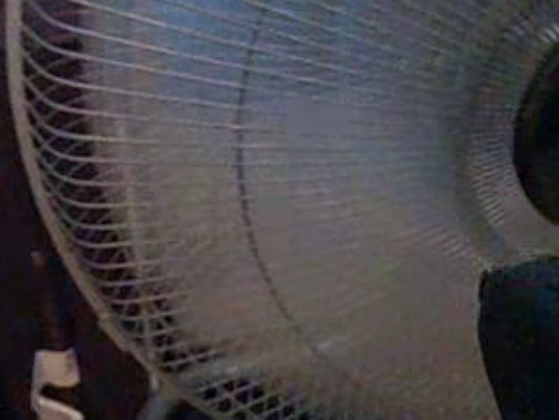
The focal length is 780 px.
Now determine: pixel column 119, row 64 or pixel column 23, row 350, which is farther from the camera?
Pixel column 23, row 350.
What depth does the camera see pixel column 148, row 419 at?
0.533 m.
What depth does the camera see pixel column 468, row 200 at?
0.296 m.
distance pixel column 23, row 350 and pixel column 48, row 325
0.037 m.
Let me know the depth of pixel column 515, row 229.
0.296 m.
